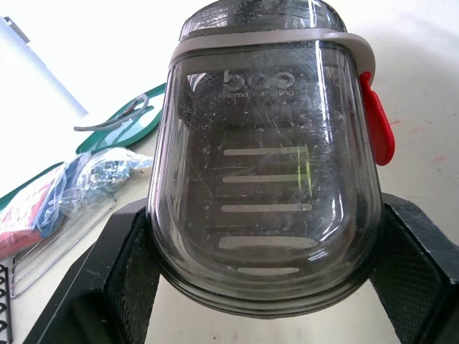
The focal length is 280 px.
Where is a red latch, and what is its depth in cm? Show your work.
Pixel: (378, 125)
Opposite edges: (368, 72), (387, 163)
Size in pixels = √((387 − 368)² + (163 − 72)²) = 93 px
Real size ≈ 3.1 cm
Depth = focal length × real size / size in pixels = 280 × 3.1 / 93 = 9.3 cm
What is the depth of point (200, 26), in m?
0.098
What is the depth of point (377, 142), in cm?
8.9
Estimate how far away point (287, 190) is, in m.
0.074
